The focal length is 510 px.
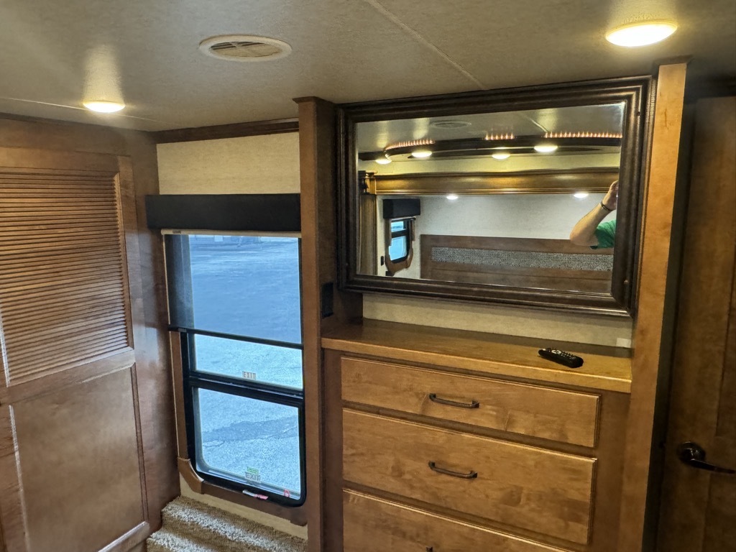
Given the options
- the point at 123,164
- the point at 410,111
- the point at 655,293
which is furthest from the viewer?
the point at 123,164

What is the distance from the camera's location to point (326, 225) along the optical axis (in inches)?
69.0

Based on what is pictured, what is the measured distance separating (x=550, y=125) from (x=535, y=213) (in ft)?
0.87

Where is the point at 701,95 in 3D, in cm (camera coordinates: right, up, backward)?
(93, 50, -141)

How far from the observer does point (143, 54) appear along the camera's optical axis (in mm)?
1113

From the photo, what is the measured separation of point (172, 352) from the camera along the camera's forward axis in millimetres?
2424

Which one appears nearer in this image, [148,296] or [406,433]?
[406,433]

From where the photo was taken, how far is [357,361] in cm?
171

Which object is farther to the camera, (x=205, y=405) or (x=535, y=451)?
(x=205, y=405)

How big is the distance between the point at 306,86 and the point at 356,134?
312mm

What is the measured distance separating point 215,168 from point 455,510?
65.6 inches

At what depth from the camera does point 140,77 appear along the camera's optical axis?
1.32 metres

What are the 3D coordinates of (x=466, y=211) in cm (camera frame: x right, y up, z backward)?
(32, 21, -166)

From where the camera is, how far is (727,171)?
1.37 meters

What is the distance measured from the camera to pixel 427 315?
1.91 meters

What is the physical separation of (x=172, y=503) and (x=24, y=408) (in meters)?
0.90

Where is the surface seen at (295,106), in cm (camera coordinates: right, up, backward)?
(-25, 59, -178)

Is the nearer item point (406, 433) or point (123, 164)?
point (406, 433)

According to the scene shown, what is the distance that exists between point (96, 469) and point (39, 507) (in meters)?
0.23

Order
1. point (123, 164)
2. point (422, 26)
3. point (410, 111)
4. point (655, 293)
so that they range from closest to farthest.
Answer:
point (422, 26) < point (655, 293) < point (410, 111) < point (123, 164)

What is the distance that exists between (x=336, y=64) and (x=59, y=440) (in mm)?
1784

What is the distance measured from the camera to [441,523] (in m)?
1.65

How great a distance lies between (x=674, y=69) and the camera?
1.23 meters
